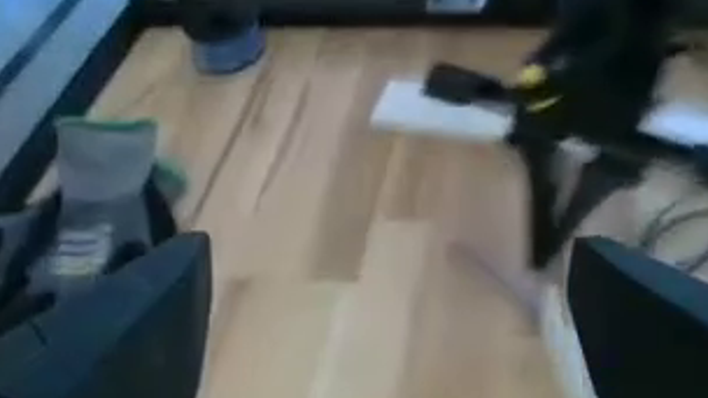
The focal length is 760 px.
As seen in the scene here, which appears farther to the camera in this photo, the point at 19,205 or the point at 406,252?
the point at 19,205

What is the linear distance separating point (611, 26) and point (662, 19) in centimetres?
2.1

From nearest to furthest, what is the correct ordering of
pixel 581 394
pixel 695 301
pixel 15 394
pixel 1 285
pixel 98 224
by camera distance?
1. pixel 15 394
2. pixel 695 301
3. pixel 581 394
4. pixel 1 285
5. pixel 98 224

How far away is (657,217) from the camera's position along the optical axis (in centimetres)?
47.1

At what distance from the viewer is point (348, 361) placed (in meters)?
0.433

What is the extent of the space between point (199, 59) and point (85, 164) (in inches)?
6.19

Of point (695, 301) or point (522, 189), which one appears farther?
point (522, 189)

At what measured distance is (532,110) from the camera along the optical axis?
1.260 feet

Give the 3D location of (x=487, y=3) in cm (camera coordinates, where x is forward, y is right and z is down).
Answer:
(63.0, 11.2, -16.6)

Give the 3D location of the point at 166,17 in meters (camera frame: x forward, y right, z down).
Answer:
(0.707, -0.180, -0.175)

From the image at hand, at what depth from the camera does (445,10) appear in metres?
0.627

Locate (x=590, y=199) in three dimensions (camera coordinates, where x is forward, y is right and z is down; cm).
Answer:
(40.8, 12.5, -0.1)

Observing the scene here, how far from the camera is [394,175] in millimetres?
529

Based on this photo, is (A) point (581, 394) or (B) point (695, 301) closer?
(B) point (695, 301)

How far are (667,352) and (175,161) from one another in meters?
0.519

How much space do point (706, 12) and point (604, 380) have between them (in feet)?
0.860

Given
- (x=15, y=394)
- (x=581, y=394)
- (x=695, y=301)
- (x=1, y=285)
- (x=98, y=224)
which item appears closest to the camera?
(x=15, y=394)

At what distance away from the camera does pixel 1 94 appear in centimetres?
221.7

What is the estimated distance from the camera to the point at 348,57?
0.630 meters

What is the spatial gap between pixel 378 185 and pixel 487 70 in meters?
0.144

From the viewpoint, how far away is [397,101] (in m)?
0.581

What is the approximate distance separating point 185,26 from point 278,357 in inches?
13.34

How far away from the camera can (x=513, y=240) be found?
1.561 ft
